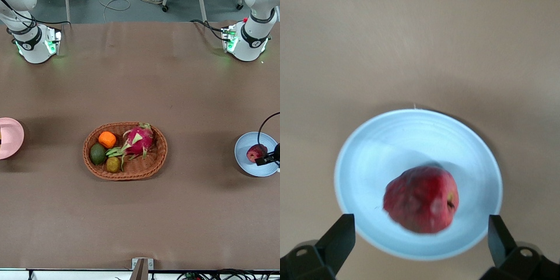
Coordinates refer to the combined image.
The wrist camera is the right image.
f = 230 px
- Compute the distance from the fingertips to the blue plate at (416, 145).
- The separation between the fingertips and the blue plate at (416, 145) measures 5.0 inches.
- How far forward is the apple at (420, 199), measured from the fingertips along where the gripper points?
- Only counting the approach direction, the apple at (420, 199) is forward of the fingertip plane by 2.1 inches.
